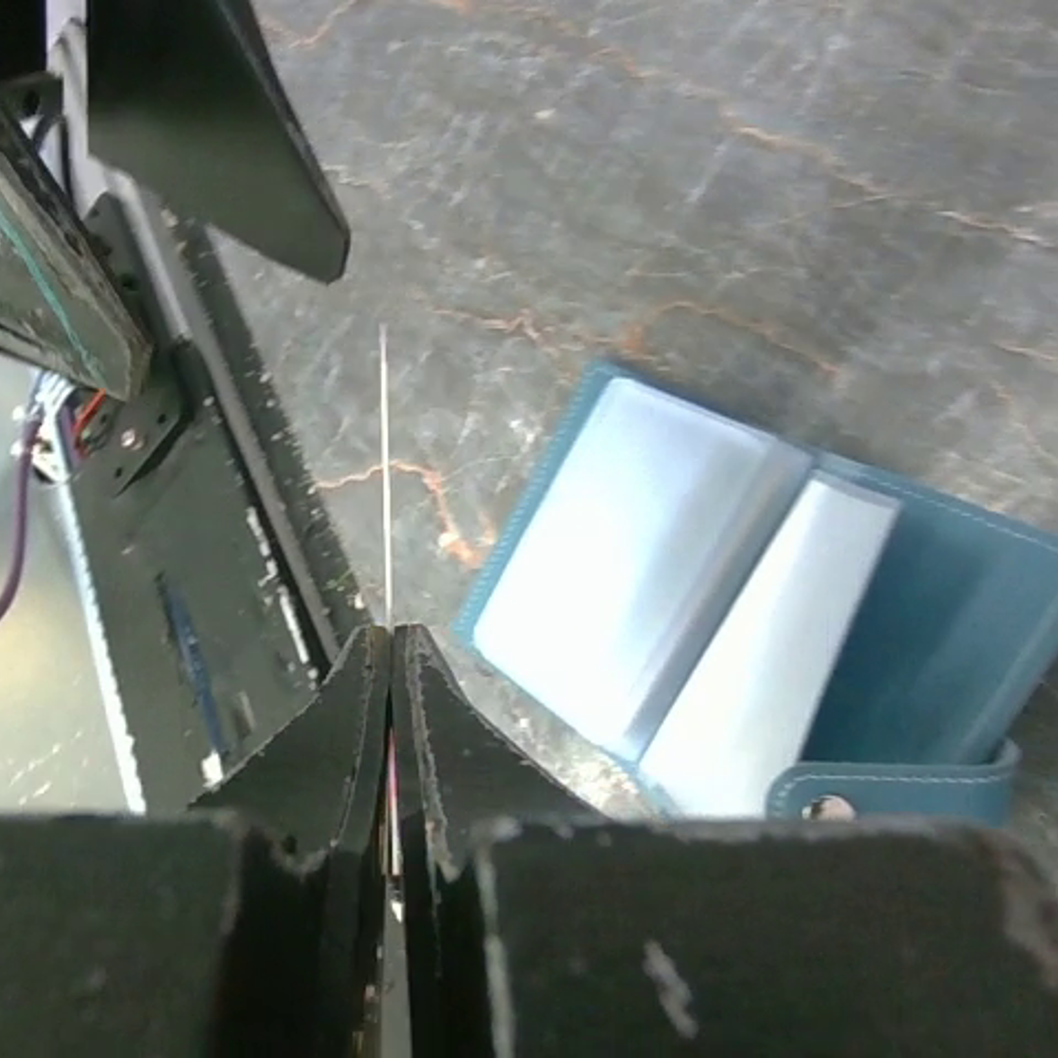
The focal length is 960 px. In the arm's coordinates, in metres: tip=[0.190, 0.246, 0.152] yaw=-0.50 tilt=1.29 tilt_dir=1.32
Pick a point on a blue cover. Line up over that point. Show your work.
Blue cover: pixel (979, 594)
Spot straight below the gripper: (713, 715)
Offset right in the picture ≈ 0.063 m
Offset up in the picture ≈ 0.020 m
Picture right, in the arm's axes = (cos(yaw), sin(yaw)) = (cos(-0.50), sin(-0.50)) = (0.878, -0.479)
Picture up, in the arm's axes = (-sin(yaw), cos(yaw)) = (0.479, 0.878)
Move = offset right · picture right + offset up · picture up = 0.063 · (0.878, -0.479) + 0.020 · (0.479, 0.878) = (0.065, -0.013) m
New position = tip + move = (0.190, 0.246) + (0.065, -0.013) = (0.255, 0.233) m
Distance to move = √(0.065² + (-0.013)²) = 0.066 m
Lined up before moving (within 0.02 m)? 0.066 ≥ 0.02, so no
